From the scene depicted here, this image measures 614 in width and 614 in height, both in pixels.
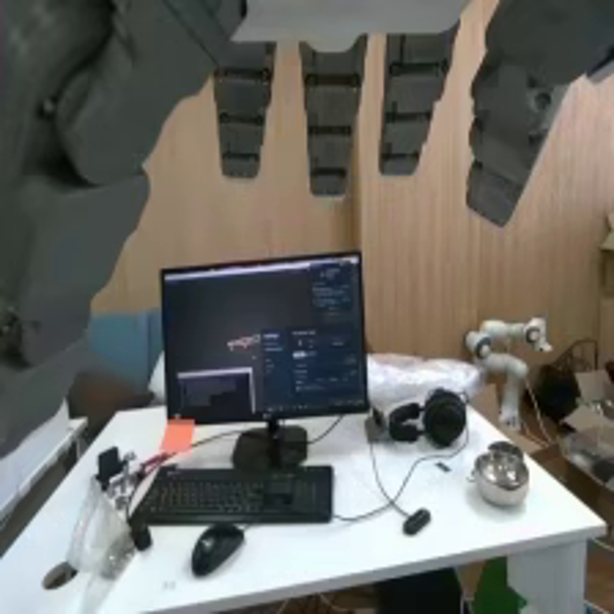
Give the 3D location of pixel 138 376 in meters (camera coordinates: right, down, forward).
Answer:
(-1.163, 0.363, 2.522)

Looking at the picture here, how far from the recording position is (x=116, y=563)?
27.56 inches

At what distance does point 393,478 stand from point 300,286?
433 millimetres

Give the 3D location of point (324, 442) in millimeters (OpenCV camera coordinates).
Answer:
(39, 293, 1063)

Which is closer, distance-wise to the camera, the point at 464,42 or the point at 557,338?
the point at 464,42

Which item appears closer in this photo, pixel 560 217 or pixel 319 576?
pixel 319 576

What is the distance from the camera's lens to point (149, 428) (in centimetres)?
121.3

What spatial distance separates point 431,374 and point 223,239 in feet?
6.258

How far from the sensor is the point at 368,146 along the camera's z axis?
8.289ft

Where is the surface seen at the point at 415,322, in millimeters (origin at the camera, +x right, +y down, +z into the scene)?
(740, 89, 2669)

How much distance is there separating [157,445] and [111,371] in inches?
65.03

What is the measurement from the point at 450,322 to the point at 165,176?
216.6 centimetres

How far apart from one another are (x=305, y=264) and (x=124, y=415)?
802mm

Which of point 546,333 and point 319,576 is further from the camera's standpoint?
point 546,333

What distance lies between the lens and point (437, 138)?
260.4 cm

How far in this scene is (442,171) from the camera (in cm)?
262.6

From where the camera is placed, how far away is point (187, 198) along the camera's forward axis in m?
2.622

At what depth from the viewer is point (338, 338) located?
1.008m

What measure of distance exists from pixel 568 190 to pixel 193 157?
9.403 ft

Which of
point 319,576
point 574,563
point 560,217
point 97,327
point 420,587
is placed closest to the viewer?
point 319,576

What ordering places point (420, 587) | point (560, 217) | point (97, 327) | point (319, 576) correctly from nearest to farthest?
1. point (319, 576)
2. point (420, 587)
3. point (97, 327)
4. point (560, 217)

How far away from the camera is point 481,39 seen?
2628 millimetres

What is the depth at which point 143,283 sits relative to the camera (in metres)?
2.638
